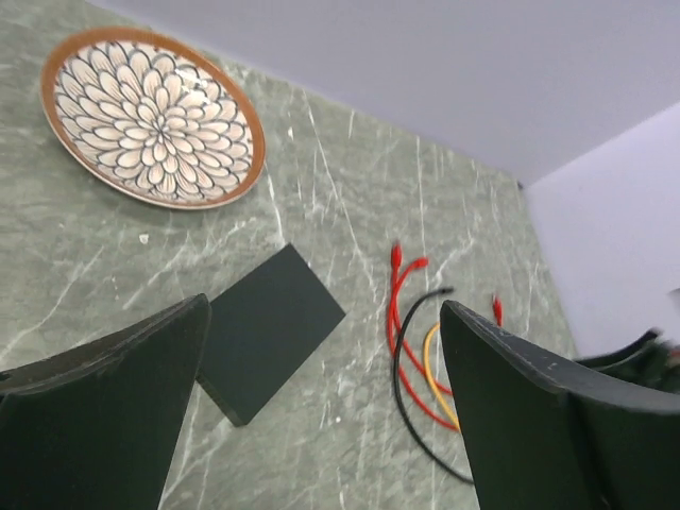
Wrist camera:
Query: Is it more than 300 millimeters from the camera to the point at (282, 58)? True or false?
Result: true
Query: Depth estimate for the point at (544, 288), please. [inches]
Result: Roughly 31.8 inches.
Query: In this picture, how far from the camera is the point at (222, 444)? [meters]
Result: Estimated at 0.347 meters.
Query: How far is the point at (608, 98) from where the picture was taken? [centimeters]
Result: Looks like 71.0 centimeters.
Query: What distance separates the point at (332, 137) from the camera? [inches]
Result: The camera is 23.5 inches from the point at (332, 137).
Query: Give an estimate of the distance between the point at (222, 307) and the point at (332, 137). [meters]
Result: Straight line: 0.328 meters.
